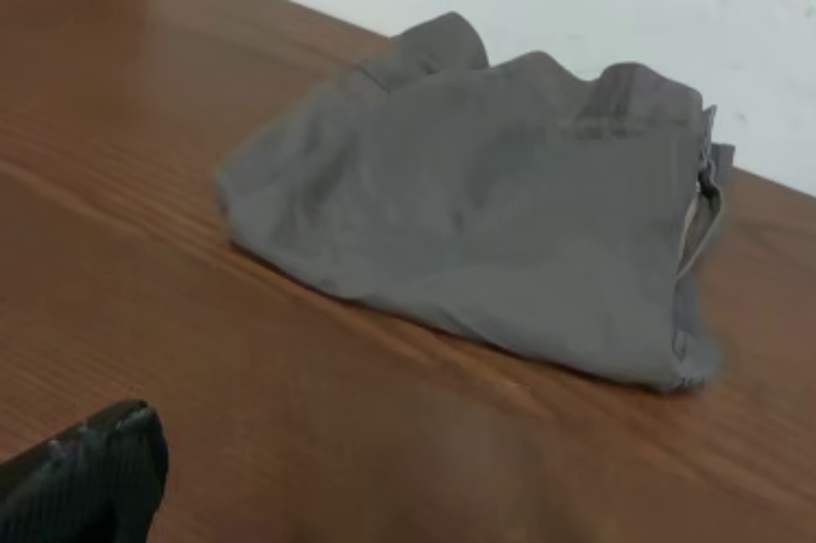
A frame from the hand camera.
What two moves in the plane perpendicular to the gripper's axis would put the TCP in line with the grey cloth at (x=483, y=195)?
The gripper should go 1.0 cm to the left and 10.6 cm down.
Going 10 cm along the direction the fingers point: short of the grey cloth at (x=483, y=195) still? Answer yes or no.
Yes
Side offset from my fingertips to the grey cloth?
Maybe 1.0 cm to the left.
